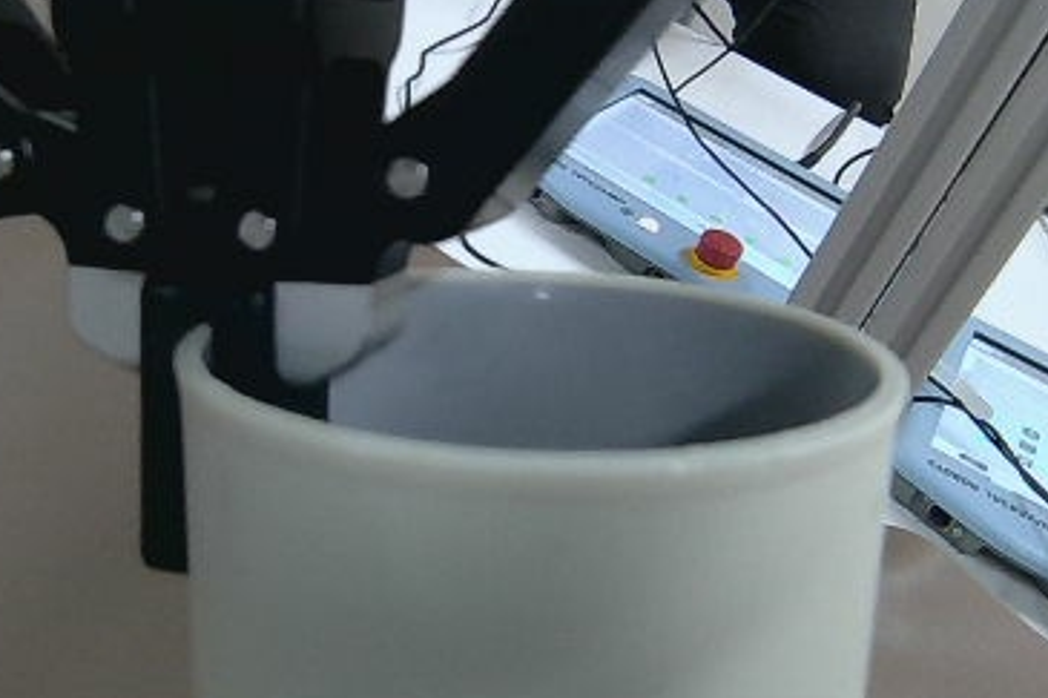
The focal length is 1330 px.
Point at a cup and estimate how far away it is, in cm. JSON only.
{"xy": [532, 607], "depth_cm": 12.7}
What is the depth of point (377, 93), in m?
0.159
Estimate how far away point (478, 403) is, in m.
0.189
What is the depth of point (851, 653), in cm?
14.4
